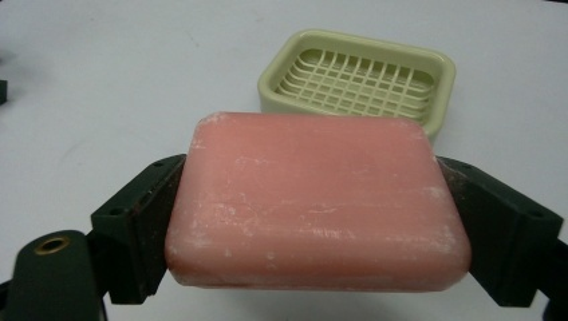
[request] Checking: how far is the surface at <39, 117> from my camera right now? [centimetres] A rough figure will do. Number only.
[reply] 26
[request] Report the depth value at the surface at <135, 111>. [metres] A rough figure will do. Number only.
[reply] 0.25
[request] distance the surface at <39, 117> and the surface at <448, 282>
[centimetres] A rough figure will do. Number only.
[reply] 33
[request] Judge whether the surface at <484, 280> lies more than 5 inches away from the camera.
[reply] Nope.
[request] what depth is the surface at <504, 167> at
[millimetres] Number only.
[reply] 183
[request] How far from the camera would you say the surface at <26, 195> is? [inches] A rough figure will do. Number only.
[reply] 8
